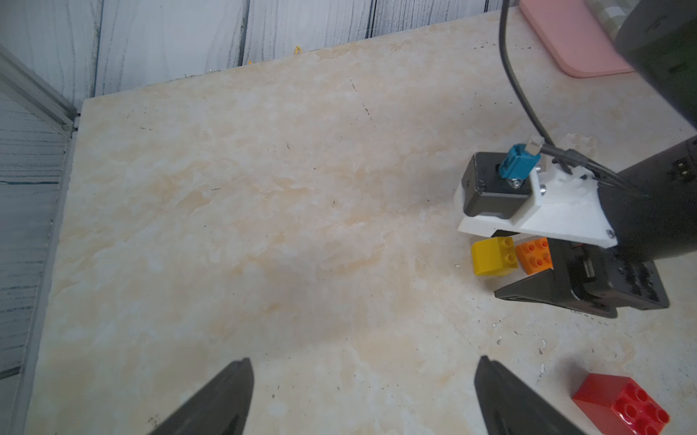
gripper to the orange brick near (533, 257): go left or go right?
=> right
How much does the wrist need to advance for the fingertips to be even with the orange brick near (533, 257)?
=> 150 mm
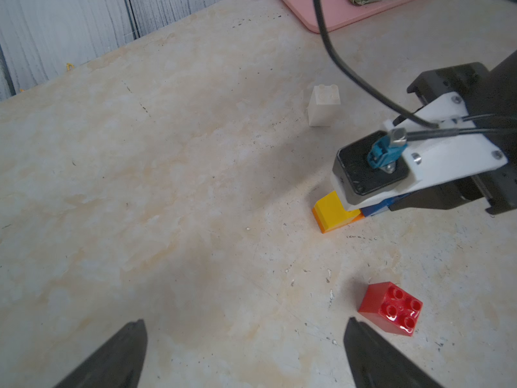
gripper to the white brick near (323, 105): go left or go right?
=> right
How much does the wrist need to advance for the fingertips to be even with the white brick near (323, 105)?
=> 238 mm
